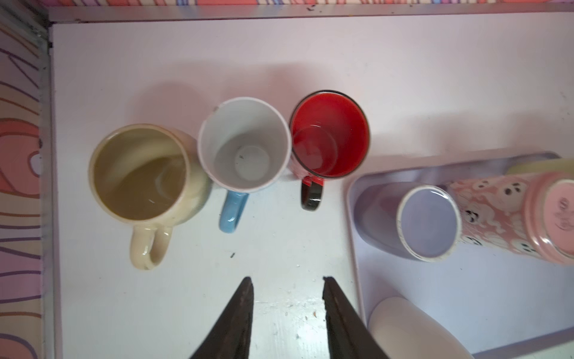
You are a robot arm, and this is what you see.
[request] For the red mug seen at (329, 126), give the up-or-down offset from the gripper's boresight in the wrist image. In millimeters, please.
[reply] 21 mm up.
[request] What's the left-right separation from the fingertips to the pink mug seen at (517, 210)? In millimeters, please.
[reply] 229 mm right.
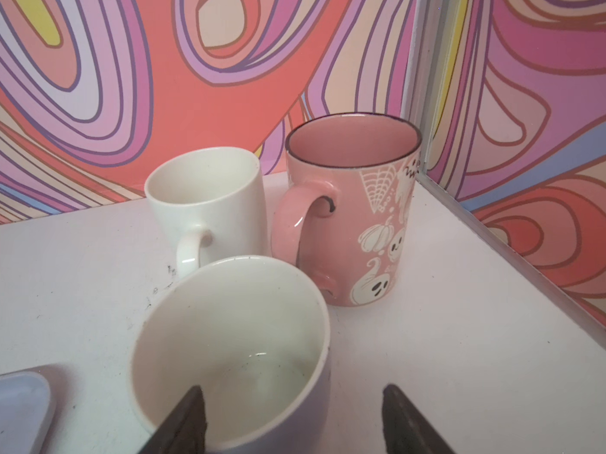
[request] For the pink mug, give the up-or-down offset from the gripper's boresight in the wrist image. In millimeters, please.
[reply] 17 mm up.
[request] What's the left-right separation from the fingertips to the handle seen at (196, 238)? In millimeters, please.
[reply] 52 mm left.
